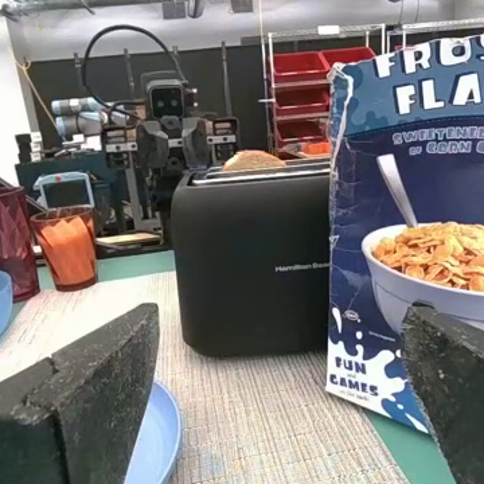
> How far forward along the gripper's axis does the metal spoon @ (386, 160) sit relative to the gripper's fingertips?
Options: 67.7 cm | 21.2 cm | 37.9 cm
21.2 cm
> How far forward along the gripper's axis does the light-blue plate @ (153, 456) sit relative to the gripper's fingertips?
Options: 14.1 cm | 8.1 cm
14.1 cm
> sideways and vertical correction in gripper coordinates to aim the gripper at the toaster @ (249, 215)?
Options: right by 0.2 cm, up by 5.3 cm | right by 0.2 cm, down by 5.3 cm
right by 0.2 cm, down by 5.3 cm
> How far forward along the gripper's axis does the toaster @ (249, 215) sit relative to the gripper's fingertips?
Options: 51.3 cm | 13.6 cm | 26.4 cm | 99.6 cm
26.4 cm
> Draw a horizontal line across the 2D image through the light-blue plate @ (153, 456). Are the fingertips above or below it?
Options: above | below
above
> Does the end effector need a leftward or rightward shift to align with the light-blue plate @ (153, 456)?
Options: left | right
left
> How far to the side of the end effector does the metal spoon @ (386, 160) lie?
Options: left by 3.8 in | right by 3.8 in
right by 3.8 in
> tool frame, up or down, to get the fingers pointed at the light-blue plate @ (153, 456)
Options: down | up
down
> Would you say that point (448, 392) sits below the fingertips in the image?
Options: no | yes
yes
